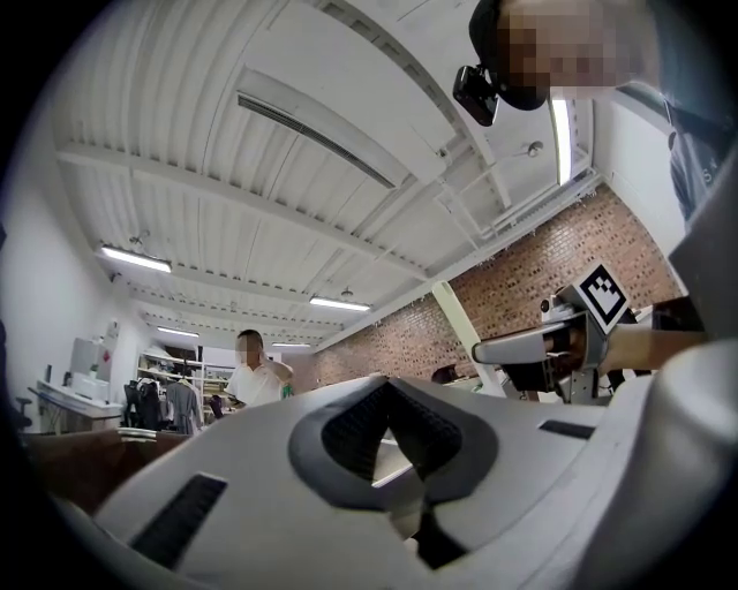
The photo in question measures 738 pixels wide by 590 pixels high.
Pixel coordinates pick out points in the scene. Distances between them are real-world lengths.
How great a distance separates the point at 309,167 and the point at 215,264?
2.10m

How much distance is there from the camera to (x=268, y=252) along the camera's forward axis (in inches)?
85.69

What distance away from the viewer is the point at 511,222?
219.4cm

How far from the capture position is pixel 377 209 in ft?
6.36

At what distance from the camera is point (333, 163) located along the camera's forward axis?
4.506ft

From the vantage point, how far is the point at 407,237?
8.068 ft

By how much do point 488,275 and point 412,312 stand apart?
5.078 ft

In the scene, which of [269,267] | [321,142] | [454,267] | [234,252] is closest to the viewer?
[321,142]

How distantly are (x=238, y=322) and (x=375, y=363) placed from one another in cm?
325.9

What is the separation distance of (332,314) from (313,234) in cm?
258.0

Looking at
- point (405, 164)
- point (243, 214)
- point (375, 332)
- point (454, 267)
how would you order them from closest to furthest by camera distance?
point (405, 164), point (243, 214), point (454, 267), point (375, 332)

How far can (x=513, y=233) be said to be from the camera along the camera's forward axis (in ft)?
7.03

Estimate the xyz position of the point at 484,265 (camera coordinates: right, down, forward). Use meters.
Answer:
(1.784, -0.422, 2.567)

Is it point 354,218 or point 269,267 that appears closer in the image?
point 354,218

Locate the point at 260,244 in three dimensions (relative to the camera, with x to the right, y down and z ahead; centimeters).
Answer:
(-154.3, -62.0, 202.6)

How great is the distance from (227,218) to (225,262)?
2.891 ft

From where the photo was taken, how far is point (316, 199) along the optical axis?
5.524 feet

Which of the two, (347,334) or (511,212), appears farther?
(347,334)

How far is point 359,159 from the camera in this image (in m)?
1.10

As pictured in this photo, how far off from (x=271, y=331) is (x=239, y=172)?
3973mm

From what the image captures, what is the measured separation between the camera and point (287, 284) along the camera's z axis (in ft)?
9.55

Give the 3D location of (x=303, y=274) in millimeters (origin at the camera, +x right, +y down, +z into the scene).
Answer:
(-1204, -276, 2772)

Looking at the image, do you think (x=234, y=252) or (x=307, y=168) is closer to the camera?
(x=307, y=168)
